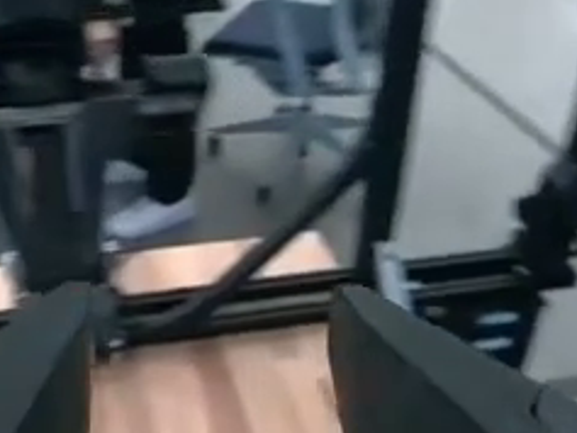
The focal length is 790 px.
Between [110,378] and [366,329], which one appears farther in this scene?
[110,378]

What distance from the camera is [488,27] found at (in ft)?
14.415

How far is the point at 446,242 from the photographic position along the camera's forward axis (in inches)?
106.90

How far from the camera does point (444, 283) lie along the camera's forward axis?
105.9cm

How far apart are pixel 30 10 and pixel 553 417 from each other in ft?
1.109

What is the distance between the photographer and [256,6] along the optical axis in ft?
9.111

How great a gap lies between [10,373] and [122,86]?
13.35 inches

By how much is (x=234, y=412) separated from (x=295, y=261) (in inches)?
10.64

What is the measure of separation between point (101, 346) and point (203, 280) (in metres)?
0.188

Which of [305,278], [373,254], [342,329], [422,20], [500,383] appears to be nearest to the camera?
[500,383]

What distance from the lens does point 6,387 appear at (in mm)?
71

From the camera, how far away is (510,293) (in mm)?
1072

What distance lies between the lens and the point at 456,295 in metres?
1.050

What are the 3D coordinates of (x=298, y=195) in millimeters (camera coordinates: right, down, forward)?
(25, -76, 2881)

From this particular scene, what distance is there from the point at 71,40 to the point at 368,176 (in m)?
0.552

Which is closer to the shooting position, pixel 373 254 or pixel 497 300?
pixel 373 254

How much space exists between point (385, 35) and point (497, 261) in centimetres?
41.7

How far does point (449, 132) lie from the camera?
3.370 m

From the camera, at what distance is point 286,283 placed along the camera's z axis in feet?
3.404

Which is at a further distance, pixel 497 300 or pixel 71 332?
pixel 497 300

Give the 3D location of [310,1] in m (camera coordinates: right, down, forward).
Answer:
(0.067, -0.725, 2.673)

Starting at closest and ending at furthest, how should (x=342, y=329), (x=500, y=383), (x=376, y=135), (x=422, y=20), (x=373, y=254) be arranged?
(x=500, y=383), (x=342, y=329), (x=422, y=20), (x=376, y=135), (x=373, y=254)

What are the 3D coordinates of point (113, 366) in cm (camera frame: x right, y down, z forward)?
(-20.4, 17.4, 90.2)
